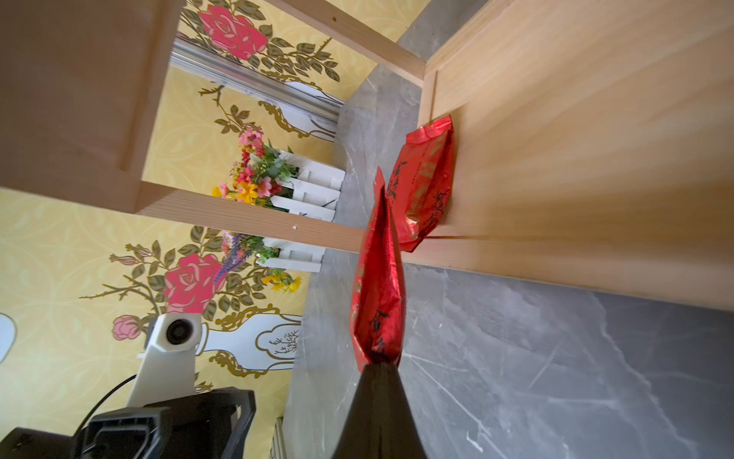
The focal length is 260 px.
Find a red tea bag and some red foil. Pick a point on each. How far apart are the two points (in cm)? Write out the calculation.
Red tea bag: at (421, 179), depth ≈ 18.8 cm
Red foil: at (378, 293), depth ≈ 9.9 cm
Difference across the image ≈ 6.6 cm
Depth difference = 18.8 − 9.9 = 8.9 cm
Total distance = √(difference across the image² + depth difference²) = √(6.6² + 8.9²) = 11.1 cm
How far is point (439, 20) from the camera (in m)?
0.294
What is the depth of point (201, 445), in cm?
22.4
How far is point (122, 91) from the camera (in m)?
0.132
